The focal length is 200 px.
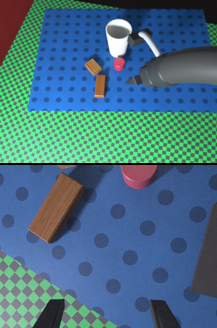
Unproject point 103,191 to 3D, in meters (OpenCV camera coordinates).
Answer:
(-0.006, -0.062, 0.223)

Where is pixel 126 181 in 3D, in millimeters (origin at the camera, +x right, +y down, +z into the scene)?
(19, -68, 208)

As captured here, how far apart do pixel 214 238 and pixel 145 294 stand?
0.091 metres

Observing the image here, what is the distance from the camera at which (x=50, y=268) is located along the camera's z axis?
0.770 ft

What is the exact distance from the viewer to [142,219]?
217 mm

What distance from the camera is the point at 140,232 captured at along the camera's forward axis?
0.217 meters

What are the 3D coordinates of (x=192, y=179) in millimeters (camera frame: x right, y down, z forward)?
(88, -69, 208)

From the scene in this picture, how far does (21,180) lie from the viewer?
0.783 ft

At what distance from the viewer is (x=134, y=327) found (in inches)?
8.67

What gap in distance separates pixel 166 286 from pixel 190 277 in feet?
0.087

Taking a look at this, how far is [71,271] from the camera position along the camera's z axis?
0.231 metres

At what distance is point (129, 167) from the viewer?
0.628 feet

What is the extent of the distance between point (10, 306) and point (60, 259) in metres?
0.089

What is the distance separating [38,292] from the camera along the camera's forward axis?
0.783 ft

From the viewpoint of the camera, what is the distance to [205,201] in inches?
8.13

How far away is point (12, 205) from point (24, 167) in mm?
48
